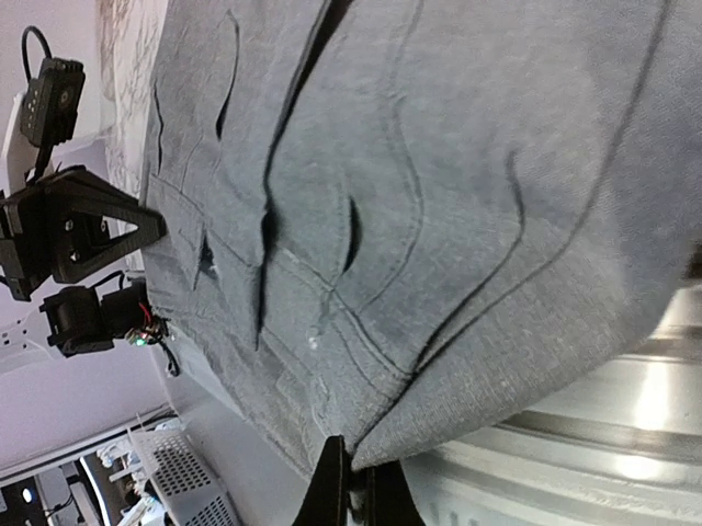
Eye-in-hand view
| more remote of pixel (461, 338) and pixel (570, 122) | Pixel (461, 338). |
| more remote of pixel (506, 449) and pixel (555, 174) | Pixel (506, 449). |
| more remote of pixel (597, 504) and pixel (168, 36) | Pixel (168, 36). |
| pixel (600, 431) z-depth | 7 centimetres. |
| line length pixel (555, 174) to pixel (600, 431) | 7 centimetres. |
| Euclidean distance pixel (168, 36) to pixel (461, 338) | 23 centimetres. |
